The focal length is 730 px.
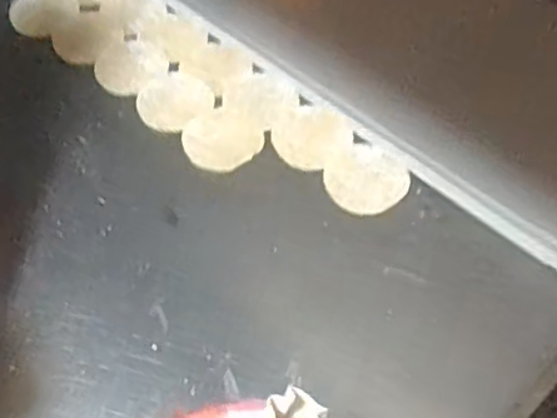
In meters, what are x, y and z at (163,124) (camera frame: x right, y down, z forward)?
(-0.120, -0.088, 0.749)

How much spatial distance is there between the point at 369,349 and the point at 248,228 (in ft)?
0.512

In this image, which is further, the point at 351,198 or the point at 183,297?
the point at 351,198

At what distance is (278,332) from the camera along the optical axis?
633 millimetres

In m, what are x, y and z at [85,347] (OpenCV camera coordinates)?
(-0.164, 0.118, 0.602)

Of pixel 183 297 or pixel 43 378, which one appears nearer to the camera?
pixel 43 378

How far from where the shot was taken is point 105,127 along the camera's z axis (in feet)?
2.445

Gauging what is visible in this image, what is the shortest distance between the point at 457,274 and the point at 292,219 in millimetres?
155

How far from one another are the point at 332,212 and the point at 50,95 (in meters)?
0.325

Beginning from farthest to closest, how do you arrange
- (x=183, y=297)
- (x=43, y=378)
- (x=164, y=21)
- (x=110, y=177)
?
(x=164, y=21) > (x=110, y=177) > (x=183, y=297) > (x=43, y=378)

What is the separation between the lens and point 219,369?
0.611 meters

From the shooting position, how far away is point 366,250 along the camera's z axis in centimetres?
68.4

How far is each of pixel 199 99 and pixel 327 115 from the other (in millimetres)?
136

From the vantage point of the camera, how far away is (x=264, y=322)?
63.7cm

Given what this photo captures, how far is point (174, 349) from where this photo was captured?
61.2cm

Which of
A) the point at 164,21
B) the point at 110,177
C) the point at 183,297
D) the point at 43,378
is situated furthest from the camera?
the point at 164,21

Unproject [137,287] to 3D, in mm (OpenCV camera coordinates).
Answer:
(-126, 70, 639)

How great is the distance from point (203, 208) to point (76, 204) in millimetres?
123

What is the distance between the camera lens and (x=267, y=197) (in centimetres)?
70.7

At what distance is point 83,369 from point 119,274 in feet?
0.308

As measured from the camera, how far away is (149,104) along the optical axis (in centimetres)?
76.6

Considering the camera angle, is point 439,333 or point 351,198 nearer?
point 439,333

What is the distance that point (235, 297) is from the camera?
64.6 centimetres
